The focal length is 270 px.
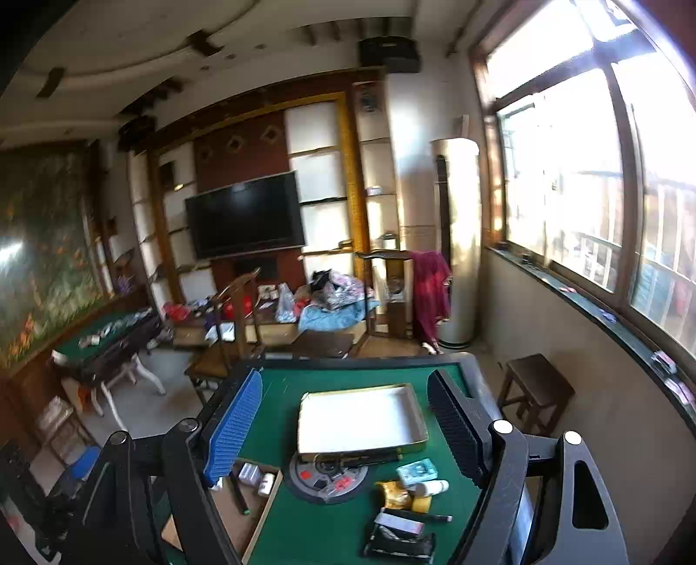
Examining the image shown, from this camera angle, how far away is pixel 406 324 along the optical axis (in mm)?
1513

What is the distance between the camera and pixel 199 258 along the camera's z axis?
2.460 metres

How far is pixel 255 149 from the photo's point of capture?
6.871ft

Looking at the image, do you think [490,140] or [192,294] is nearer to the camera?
[490,140]

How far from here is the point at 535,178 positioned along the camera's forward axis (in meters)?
1.279

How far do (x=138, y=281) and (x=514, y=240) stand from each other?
4027mm

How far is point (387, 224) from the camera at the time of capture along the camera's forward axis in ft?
7.427

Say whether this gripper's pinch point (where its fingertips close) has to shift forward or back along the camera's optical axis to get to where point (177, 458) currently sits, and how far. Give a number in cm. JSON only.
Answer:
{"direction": "back", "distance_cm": 6.6}

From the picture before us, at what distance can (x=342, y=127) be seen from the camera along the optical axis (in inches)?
76.97

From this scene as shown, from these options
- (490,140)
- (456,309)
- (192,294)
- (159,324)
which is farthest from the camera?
(192,294)

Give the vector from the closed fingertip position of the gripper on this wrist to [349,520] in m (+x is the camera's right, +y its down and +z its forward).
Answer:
(0.011, 0.422, 0.285)

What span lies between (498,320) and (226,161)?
2.777 meters

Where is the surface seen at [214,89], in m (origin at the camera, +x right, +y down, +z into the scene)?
(-1.268, -2.065, 1.769)

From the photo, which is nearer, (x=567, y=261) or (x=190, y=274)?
(x=567, y=261)

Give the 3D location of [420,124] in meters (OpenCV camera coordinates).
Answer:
(0.654, -1.491, 1.839)

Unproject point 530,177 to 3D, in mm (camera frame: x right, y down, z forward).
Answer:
(1261, -829, 1341)

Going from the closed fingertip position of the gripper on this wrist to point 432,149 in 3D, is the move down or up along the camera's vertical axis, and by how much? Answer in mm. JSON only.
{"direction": "up", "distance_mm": 1190}

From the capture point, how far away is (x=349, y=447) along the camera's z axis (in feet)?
1.987

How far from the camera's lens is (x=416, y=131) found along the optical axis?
73.64 inches

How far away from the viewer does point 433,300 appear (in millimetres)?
1376

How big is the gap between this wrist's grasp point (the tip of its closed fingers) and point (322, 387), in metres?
0.762

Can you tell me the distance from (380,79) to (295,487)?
8.766 ft

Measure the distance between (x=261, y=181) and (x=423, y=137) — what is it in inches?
57.37

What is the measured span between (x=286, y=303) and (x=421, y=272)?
1.230 m

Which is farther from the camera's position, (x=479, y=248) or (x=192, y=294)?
(x=192, y=294)

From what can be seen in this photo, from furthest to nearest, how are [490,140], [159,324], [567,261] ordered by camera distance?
1. [159,324]
2. [490,140]
3. [567,261]

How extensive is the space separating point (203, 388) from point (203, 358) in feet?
0.663
